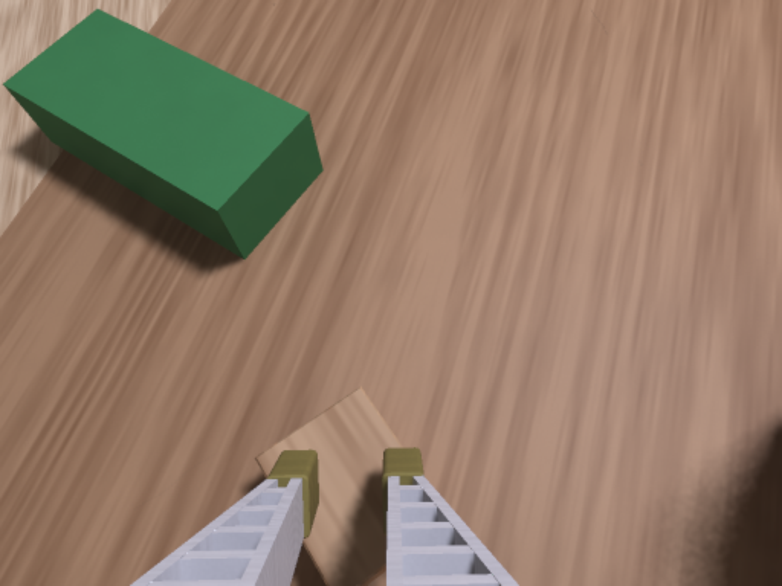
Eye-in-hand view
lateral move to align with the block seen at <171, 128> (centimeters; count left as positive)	+7.2
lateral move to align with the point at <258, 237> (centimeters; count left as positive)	+4.2
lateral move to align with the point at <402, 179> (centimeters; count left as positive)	-1.6
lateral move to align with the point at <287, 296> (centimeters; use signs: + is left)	+2.9
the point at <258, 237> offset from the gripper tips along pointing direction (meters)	0.076
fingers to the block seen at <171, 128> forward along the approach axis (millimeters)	66
